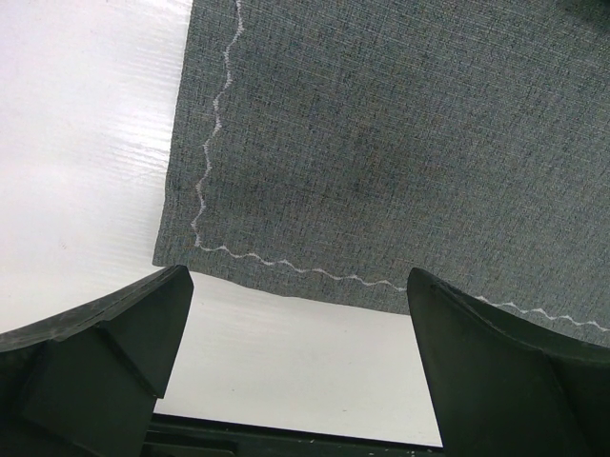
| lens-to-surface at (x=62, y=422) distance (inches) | 3.0 |
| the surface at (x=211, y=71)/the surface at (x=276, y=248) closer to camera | surface at (x=211, y=71) |
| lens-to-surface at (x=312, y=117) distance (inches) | 7.7 |
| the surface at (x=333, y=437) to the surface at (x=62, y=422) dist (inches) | 10.8 |
